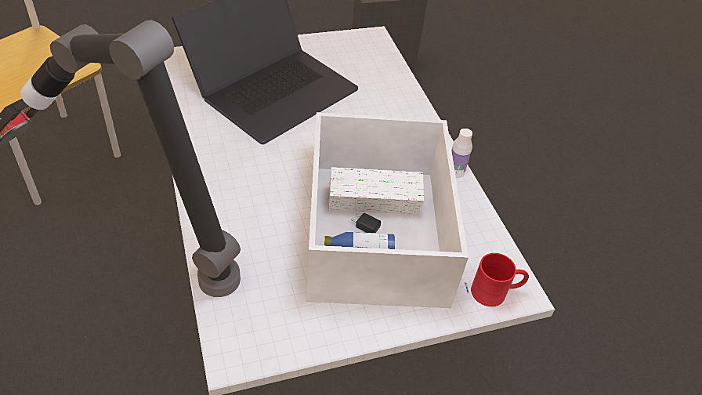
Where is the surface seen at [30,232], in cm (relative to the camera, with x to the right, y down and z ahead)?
(-122.0, 13.3, 246.4)

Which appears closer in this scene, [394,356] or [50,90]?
[50,90]

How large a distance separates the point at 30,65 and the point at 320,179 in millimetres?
1492

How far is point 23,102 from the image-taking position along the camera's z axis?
4.224ft

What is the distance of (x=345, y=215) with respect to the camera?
1.49 meters

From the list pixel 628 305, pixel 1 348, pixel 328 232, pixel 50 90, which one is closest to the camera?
pixel 50 90

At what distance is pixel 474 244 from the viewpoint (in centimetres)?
146.1

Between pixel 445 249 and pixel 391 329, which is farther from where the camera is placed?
pixel 445 249

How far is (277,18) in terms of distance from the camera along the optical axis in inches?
72.37

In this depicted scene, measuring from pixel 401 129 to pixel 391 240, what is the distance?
0.911 feet

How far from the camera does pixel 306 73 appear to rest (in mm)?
1834

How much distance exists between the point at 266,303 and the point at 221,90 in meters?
0.69

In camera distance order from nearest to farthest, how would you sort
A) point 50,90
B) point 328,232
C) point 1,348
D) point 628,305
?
point 50,90
point 328,232
point 1,348
point 628,305

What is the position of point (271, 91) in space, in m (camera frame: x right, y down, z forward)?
(-0.217, -0.290, 1.765)

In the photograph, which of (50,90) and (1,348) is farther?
(1,348)

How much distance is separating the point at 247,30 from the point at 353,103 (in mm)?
354

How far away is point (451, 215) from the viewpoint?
4.363 feet

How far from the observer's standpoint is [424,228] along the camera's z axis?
1.48m

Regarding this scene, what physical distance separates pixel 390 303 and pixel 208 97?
0.78 metres

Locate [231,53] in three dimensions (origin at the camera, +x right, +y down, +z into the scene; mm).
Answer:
(-325, -391, 1757)

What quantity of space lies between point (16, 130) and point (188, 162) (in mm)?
515

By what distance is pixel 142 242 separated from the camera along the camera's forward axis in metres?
2.47

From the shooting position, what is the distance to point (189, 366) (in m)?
2.14
